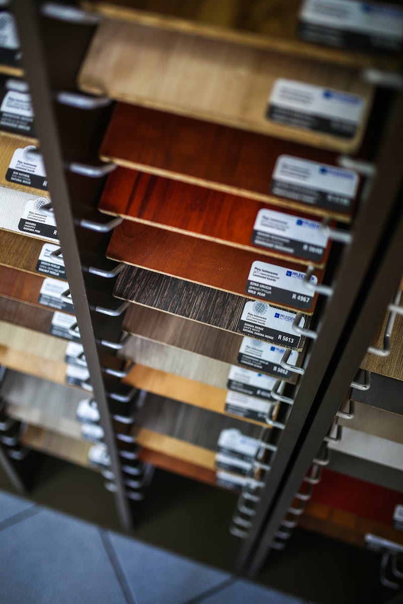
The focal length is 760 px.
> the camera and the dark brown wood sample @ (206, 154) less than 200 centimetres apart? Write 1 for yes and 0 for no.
1
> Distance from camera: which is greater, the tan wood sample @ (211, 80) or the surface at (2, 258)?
The surface at (2, 258)
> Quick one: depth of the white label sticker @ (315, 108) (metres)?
Roughly 0.705 metres
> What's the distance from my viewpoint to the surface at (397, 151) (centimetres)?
Roughly 63.0 centimetres
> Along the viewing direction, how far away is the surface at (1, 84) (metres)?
Roughly 0.920 metres
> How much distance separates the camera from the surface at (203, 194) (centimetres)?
Roughly 87.4 centimetres
